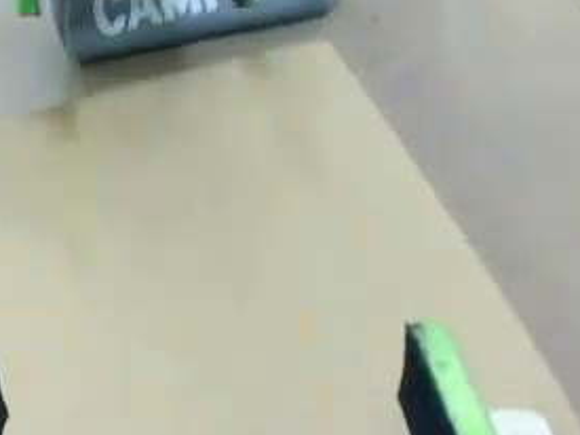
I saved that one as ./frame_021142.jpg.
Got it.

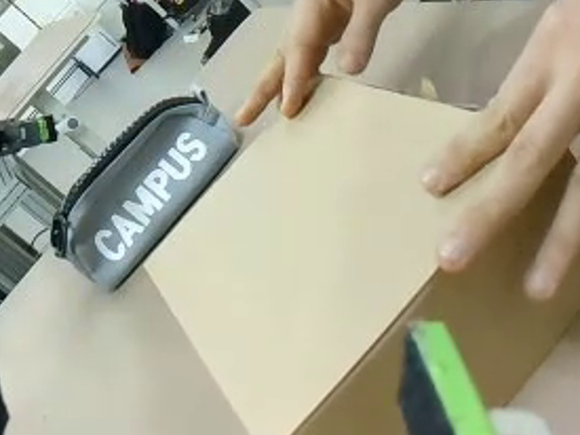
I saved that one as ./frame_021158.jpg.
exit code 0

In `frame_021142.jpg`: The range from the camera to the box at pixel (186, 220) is 27.4 centimetres.
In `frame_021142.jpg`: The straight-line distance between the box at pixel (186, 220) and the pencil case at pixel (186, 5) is 29.6 centimetres.
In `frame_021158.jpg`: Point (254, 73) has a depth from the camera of 87.1 centimetres.
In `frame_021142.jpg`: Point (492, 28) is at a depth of 52.5 centimetres.
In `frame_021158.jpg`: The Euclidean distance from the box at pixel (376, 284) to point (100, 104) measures 474.0 centimetres.
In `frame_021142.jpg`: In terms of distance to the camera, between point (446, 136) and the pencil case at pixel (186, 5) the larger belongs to the pencil case at pixel (186, 5).
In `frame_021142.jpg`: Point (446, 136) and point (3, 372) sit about 30.0 centimetres from each other.
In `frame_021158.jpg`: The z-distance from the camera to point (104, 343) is 68.7 centimetres.
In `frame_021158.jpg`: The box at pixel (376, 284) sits 33.4 centimetres from the camera.
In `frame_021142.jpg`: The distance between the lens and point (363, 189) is 28.1 centimetres.
